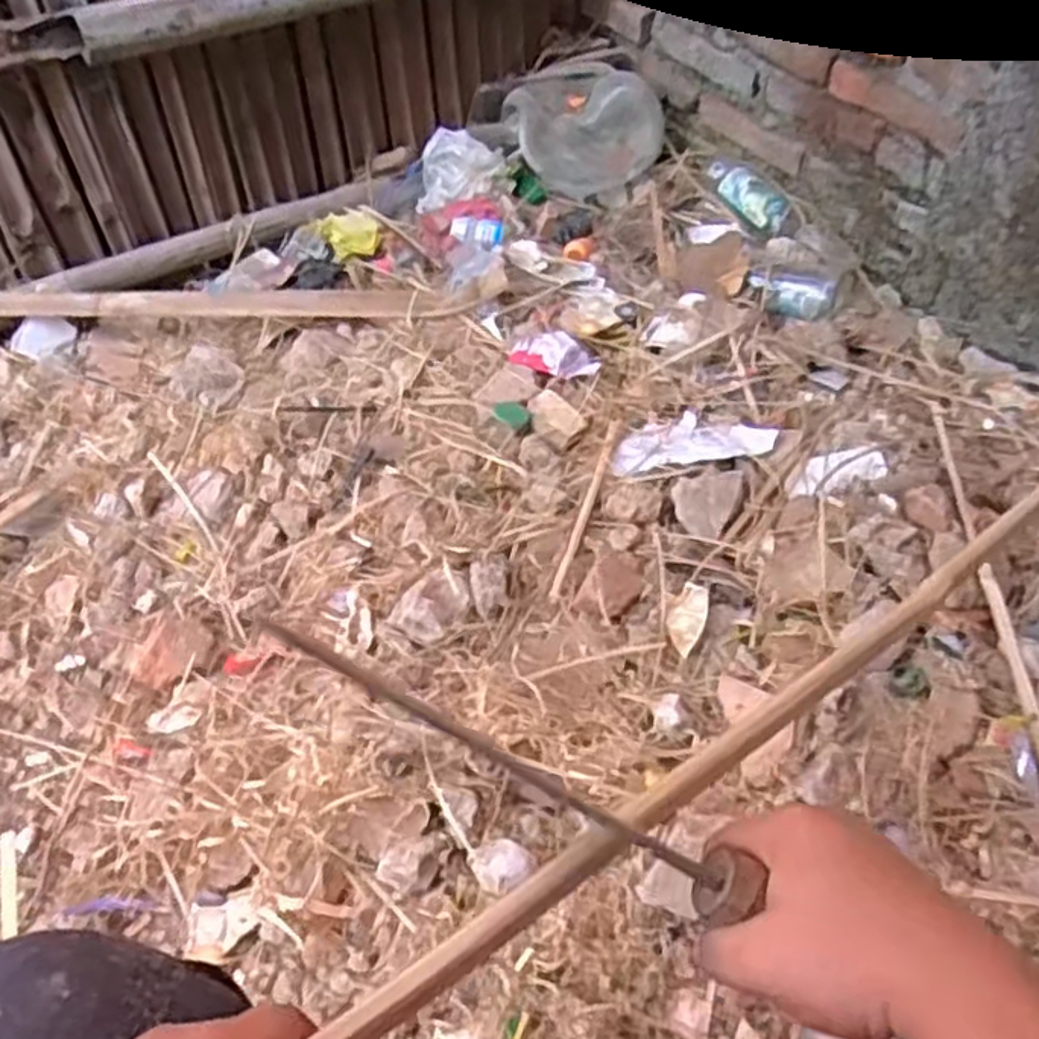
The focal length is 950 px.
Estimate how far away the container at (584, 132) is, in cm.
148.0
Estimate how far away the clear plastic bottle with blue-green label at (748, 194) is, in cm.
136.3
